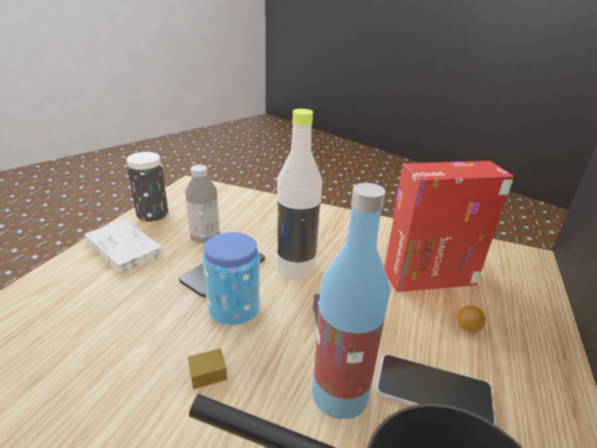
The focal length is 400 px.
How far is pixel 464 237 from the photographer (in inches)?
26.74

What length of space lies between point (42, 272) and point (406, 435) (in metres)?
0.670

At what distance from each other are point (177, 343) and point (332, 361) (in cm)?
26.3

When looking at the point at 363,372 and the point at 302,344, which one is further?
the point at 302,344

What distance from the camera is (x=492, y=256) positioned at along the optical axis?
83.1 cm

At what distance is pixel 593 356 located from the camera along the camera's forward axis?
58.3 cm

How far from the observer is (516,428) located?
0.499m

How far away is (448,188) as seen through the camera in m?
0.622

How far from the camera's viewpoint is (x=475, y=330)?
2.033 feet

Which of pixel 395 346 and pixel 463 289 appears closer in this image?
pixel 395 346

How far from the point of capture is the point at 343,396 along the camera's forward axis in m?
0.477

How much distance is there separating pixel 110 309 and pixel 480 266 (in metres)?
0.644

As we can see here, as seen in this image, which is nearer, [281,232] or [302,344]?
[302,344]

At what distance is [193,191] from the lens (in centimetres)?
77.7

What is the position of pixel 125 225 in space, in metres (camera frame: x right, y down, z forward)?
(-0.364, 0.004, 0.837)

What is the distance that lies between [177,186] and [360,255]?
0.779 meters

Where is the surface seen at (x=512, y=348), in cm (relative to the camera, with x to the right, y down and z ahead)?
(33.0, 19.2, 61.3)
